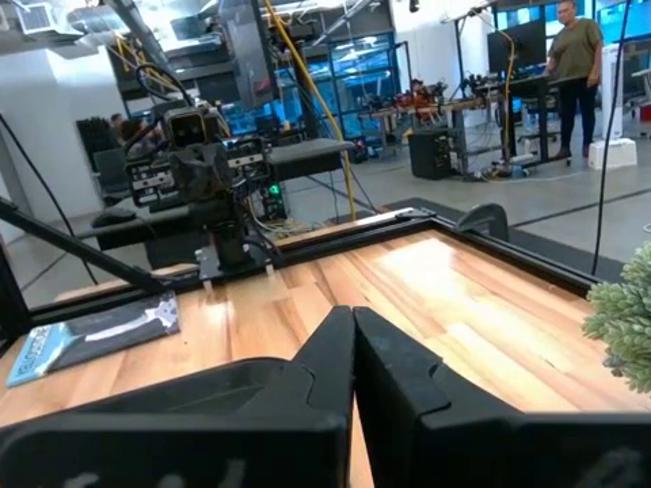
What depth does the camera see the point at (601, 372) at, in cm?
That's 36.8 cm.
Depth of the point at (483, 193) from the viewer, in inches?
162.3 in, roughly.
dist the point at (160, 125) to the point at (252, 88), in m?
About 0.661 m apart.
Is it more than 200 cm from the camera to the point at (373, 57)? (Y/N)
Y
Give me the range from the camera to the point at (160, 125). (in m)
I'd say 0.631 m.
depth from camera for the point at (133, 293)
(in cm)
Roughly 71.8 cm.
